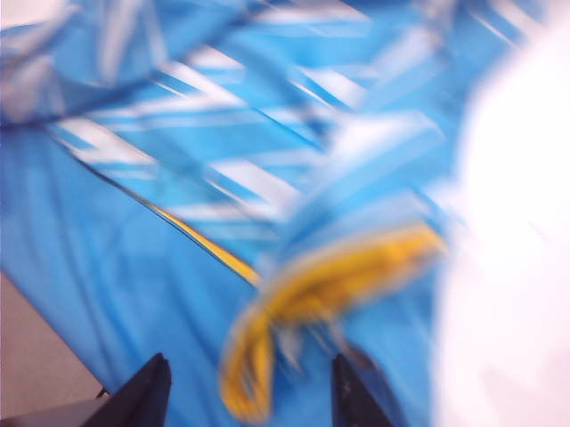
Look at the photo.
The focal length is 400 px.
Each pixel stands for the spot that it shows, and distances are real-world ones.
Operator: Compute the norm of the vector from pixel (37, 230) to pixel (473, 283).
Robot: 29.2 cm
Operator: Checking: how far is pixel (472, 149) from my camera right now?
Robot: 23.2 cm
Operator: Find the distance between pixel (547, 289) and the camera.
Robot: 21.4 cm
Operator: Seen from the camera, which is farther off, pixel (536, 84) or pixel (37, 294)?
Robot: pixel (37, 294)
Operator: Checking: how far is pixel (473, 283) from my camera right now?
Robot: 22.3 cm
Operator: Give me the range from the camera to pixel (37, 230).
Robot: 29.4 cm
Operator: what is distance of pixel (28, 114) to the camera
Robot: 31.4 cm
Operator: Next, the distance between pixel (37, 294) and pixel (472, 149).
Robot: 30.1 cm
